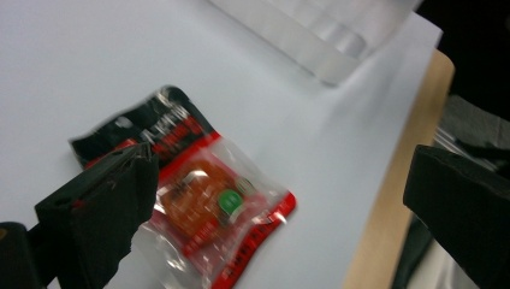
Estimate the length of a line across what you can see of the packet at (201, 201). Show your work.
Physical span ≈ 15.1 cm
Edge pixels: (136, 106), (246, 266)
Span in the image = √((246 - 136)² + (266 - 106)²) = 194 px
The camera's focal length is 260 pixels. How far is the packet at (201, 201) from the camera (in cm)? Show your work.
Depth = focal length · physical span / span in the image = 260 · 15.1 / 194 = 20.2 cm
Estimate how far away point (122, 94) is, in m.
0.238
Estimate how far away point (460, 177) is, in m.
0.069
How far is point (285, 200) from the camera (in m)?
0.217
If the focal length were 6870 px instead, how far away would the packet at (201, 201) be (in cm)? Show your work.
Depth = focal length · physical span / span in the image = 6870 · 15.1 / 194 = 534.7 cm
